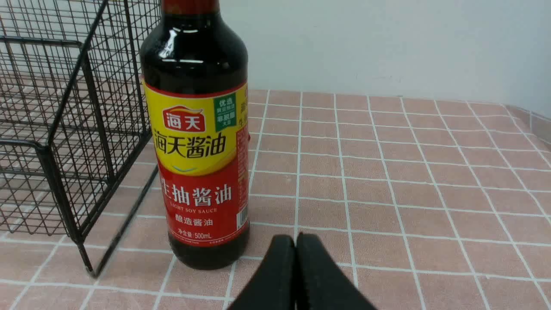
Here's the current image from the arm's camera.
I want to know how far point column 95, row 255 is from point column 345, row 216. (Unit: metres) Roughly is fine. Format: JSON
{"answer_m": 0.22}

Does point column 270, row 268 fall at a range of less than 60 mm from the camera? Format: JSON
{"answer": false}

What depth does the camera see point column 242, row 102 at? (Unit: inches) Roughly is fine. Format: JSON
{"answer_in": 9}

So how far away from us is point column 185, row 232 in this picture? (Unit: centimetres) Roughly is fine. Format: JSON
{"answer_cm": 28}

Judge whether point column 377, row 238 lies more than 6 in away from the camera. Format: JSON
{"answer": true}

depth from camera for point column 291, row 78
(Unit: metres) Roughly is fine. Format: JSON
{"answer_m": 0.58}

